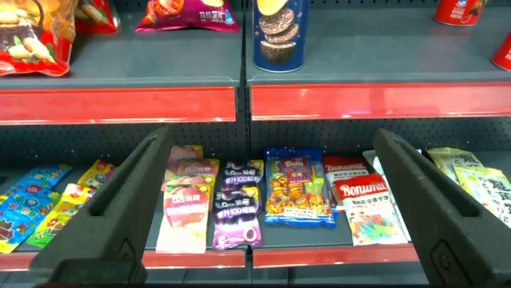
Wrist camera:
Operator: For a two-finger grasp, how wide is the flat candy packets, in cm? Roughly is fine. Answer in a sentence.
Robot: The width across the flat candy packets works out to 15 centimetres.
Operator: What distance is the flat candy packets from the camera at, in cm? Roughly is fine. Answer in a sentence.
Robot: Along the camera's viewing axis, the flat candy packets is 66 centimetres out.
